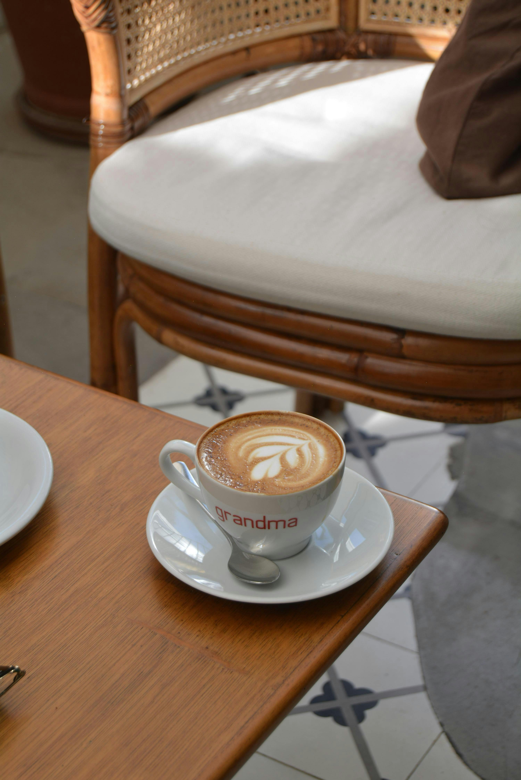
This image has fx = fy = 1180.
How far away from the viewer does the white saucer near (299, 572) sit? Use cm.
73.6 centimeters
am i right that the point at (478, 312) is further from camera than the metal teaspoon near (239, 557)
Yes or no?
yes
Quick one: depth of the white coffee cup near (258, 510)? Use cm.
71.5 centimeters
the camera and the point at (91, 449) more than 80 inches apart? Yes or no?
no
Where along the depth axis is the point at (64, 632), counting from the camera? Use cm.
70.9 centimeters
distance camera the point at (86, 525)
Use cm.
78.2 centimeters
